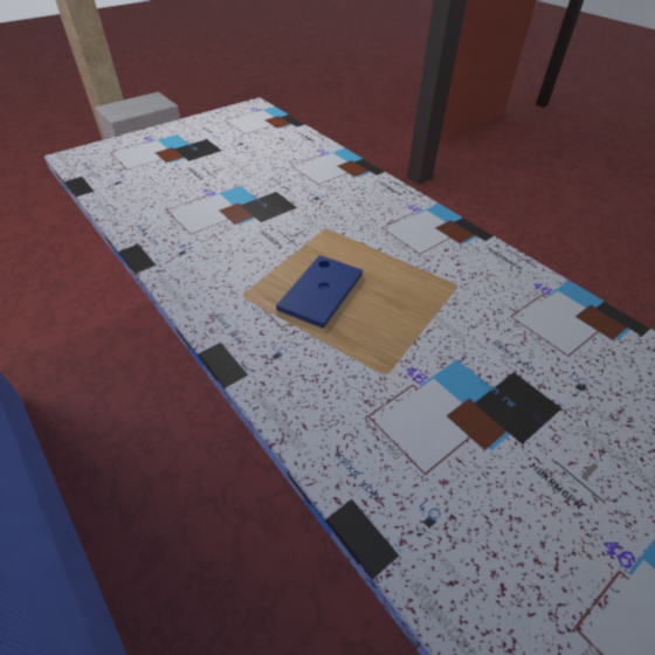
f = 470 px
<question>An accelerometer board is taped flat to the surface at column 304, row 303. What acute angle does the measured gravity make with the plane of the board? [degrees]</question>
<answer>90 deg</answer>
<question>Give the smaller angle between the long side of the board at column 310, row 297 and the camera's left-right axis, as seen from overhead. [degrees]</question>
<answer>63 deg</answer>
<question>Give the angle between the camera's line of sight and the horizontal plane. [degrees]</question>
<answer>47 deg</answer>
